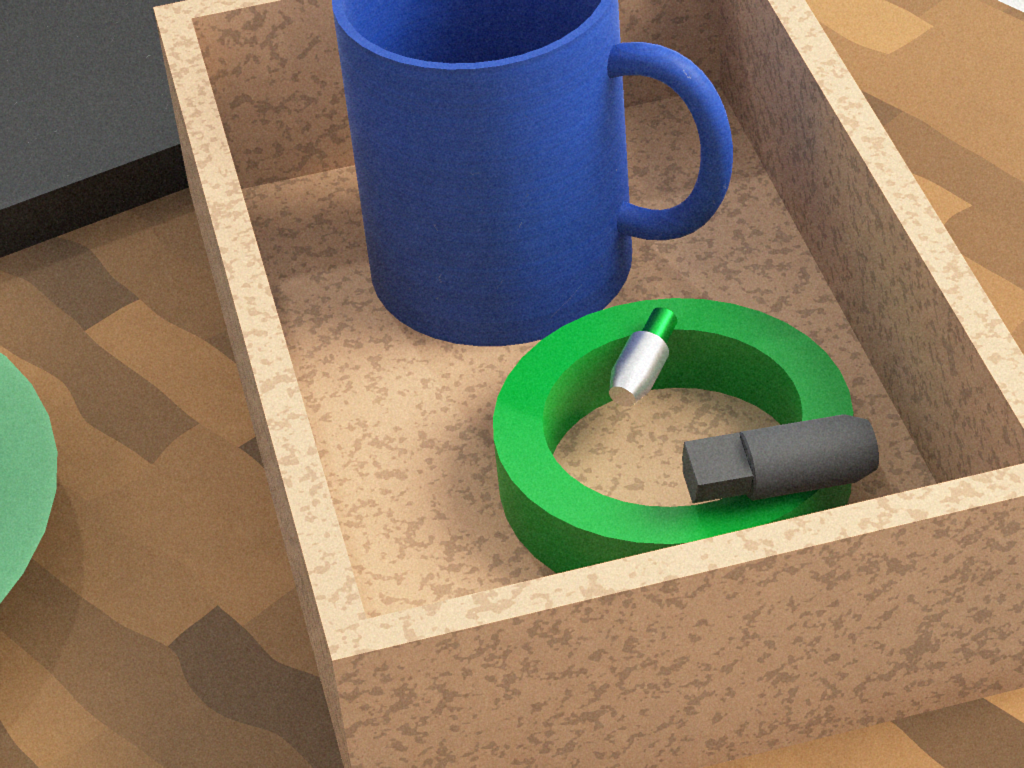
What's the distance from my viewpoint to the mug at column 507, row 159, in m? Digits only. 0.787
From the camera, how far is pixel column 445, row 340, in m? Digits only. 0.839
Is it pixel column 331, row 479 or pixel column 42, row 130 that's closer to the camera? pixel column 331, row 479
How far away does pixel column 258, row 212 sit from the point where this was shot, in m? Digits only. 0.896
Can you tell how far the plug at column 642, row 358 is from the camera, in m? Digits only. 0.778
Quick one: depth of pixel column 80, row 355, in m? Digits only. 0.852
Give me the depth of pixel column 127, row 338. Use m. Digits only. 0.857
